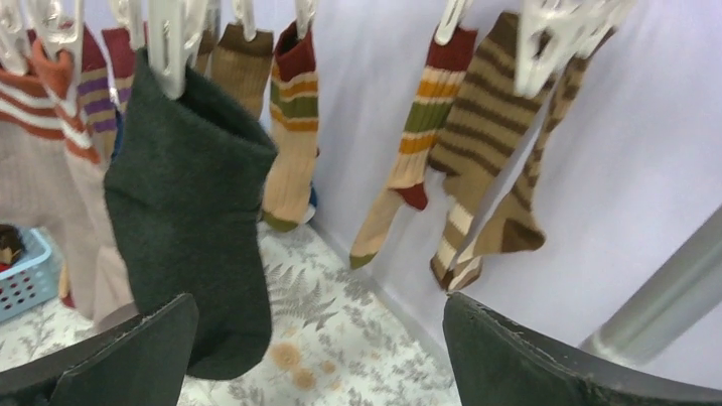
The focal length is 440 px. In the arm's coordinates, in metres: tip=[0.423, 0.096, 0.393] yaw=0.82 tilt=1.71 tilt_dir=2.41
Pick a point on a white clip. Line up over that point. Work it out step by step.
White clip: at (9, 44)
Spot straight below the gripper: below the image
Offset right in the image ≈ -0.199 m
Offset up in the image ≈ 0.194 m
Image right, in the arm's axes = (cos(yaw), sin(yaw)) = (cos(0.82), sin(0.82)) = (0.682, 0.731)
Image up, in the arm's axes = (-sin(yaw), cos(yaw)) = (-0.731, 0.682)
Move = offset right × image right + offset up × image up = -0.199 × (0.682, 0.731) + 0.194 × (-0.731, 0.682) = (-0.278, -0.013) m
Target = tip + move = (0.423, 0.096) + (-0.278, -0.013) = (0.145, 0.083) m
Length of the move = √((-0.278)² + (-0.013)²) = 0.278 m
Lined up already (within 0.02 m)? 0.278 ≥ 0.02, so no
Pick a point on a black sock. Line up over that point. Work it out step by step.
Black sock: at (186, 173)
Spot straight below the gripper: below the image
Offset right in the image ≈ -0.063 m
Offset up in the image ≈ 0.084 m
Image right, in the arm's axes = (cos(yaw), sin(yaw)) = (cos(0.82), sin(0.82)) = (0.682, 0.731)
Image up, in the arm's axes = (-sin(yaw), cos(yaw)) = (-0.731, 0.682)
Move = offset right × image right + offset up × image up = -0.063 × (0.682, 0.731) + 0.084 × (-0.731, 0.682) = (-0.104, 0.011) m
Target = tip + move = (0.423, 0.096) + (-0.104, 0.011) = (0.319, 0.107) m
Length of the move = √((-0.104)² + 0.011²) = 0.105 m
Lined up already (within 0.02 m)? 0.105 ≥ 0.02, so no
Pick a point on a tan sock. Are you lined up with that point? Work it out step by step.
Tan sock: at (293, 108)
Spot straight below the gripper: below the image
Offset right in the image ≈ -0.011 m
Offset up in the image ≈ 0.421 m
Image right, in the arm's axes = (cos(yaw), sin(yaw)) = (cos(0.82), sin(0.82)) = (0.682, 0.731)
Image up, in the arm's axes = (-sin(yaw), cos(yaw)) = (-0.731, 0.682)
Move = offset right × image right + offset up × image up = -0.011 × (0.682, 0.731) + 0.421 × (-0.731, 0.682) = (-0.315, 0.279) m
Target = tip + move = (0.423, 0.096) + (-0.315, 0.279) = (0.108, 0.375) m
Length of the move = √((-0.315)² + 0.279²) = 0.421 m
Lined up (within 0.02 m)? 0.421 ≥ 0.02, so no
